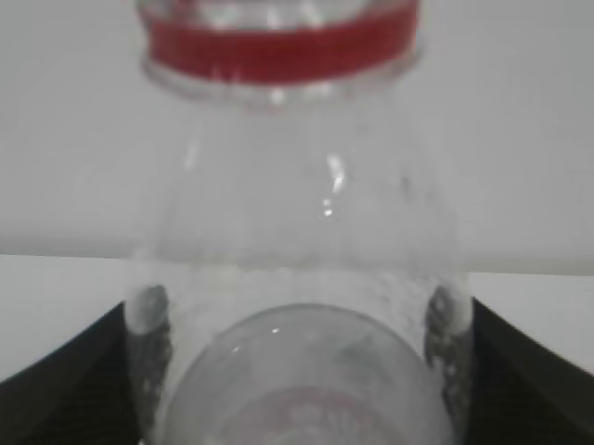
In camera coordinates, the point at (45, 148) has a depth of 30.7 centimeters.
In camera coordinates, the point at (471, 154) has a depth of 28.4 centimeters.
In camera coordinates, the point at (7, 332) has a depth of 28.1 centimeters.
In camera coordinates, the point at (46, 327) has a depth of 28.3 centimeters.
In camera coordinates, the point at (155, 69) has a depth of 27.2 centimeters.
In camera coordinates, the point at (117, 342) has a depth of 8.7 centimeters.
